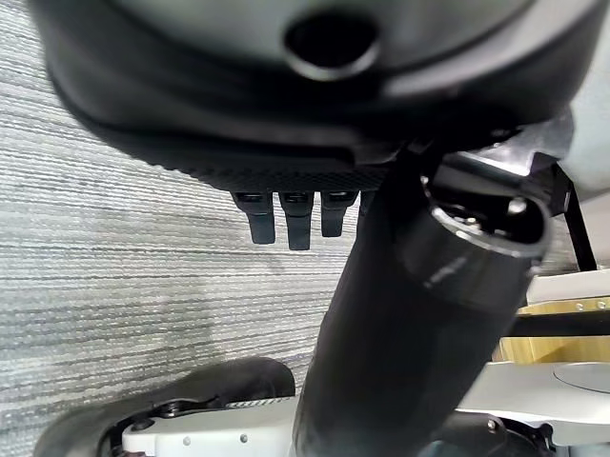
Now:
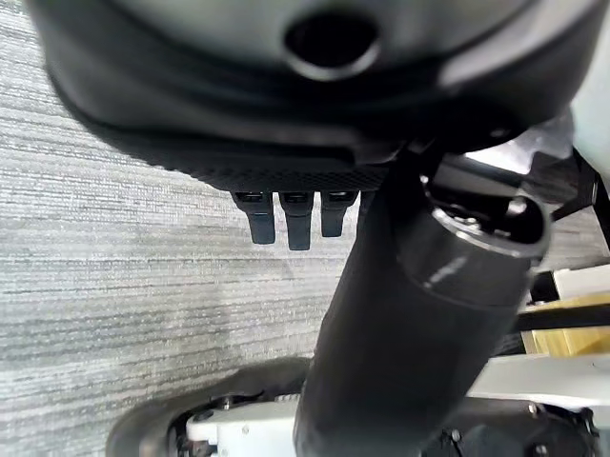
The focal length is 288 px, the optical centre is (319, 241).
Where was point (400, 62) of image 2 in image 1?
on the gripper
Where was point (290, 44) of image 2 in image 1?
on the gripper
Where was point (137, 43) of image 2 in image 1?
on the gripper
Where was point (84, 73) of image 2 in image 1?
on the gripper
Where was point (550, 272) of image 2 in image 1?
hidden
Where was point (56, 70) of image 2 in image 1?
on the gripper
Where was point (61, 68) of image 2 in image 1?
on the gripper
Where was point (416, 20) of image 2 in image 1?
on the gripper
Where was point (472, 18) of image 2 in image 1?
on the gripper
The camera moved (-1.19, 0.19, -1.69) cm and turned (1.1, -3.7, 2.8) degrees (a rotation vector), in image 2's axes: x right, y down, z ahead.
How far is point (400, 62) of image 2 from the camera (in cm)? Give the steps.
Same point in image 1: it moves with the camera, so can't triangulate
Depth by eye ≈ 4.7 cm
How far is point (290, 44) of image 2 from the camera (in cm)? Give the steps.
Same point in image 1: it moves with the camera, so can't triangulate
Depth by eye ≈ 4.3 cm
